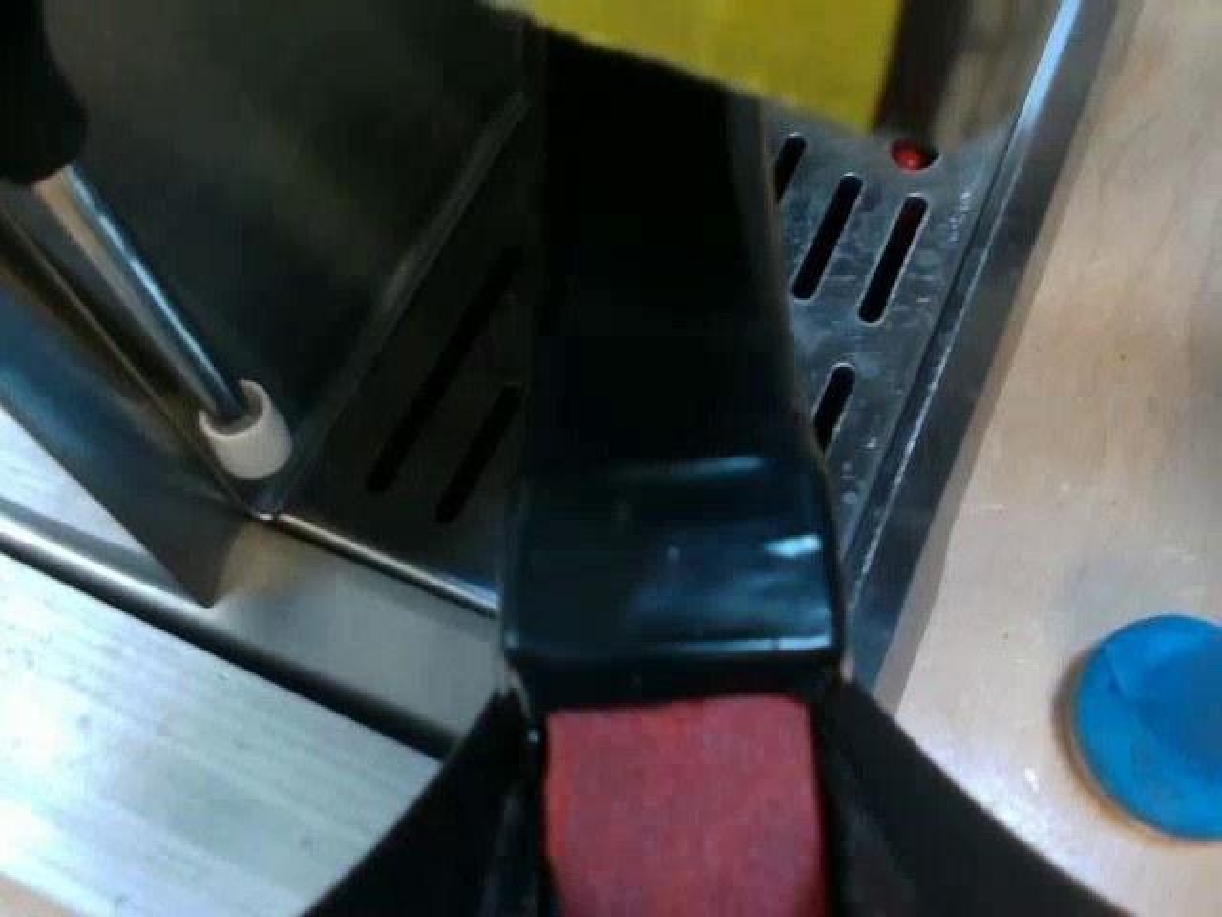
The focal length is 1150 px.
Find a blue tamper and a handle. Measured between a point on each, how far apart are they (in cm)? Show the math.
Blue tamper: at (1154, 726), depth ≈ 25.1 cm
Handle: at (671, 480), depth ≈ 8.6 cm
Difference across the image ≈ 12.2 cm
Depth difference = 25.1 - 8.6 = 16.5 cm
Distance = √(difference across the image² + depth difference²) = √(12.2² + 16.5²) = 20.5 cm
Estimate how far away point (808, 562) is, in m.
0.084
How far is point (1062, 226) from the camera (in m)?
0.333
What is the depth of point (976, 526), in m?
0.292
